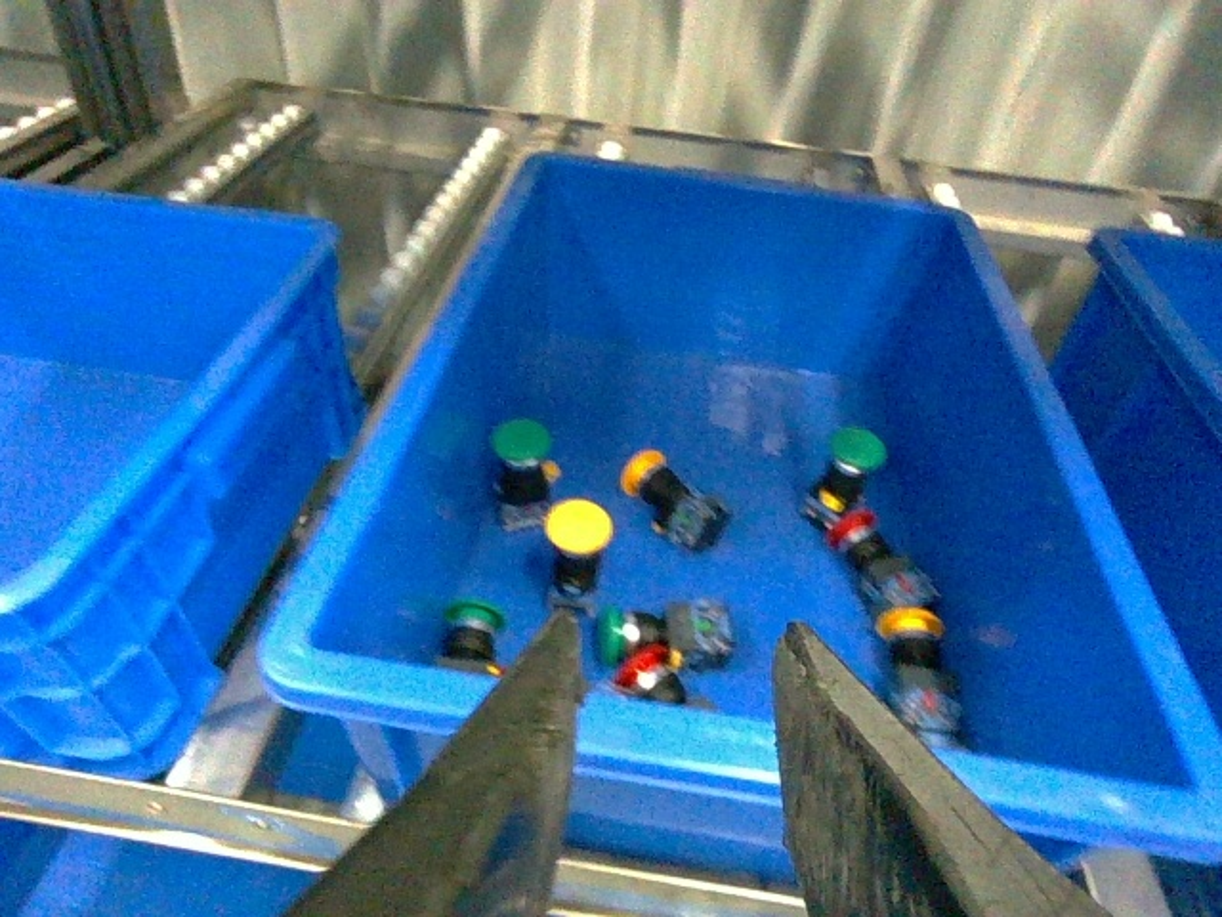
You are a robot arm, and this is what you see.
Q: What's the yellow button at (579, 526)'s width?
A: 4cm
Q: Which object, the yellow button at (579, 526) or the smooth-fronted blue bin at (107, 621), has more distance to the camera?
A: the yellow button
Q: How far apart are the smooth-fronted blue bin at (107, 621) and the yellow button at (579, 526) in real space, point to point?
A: 24cm
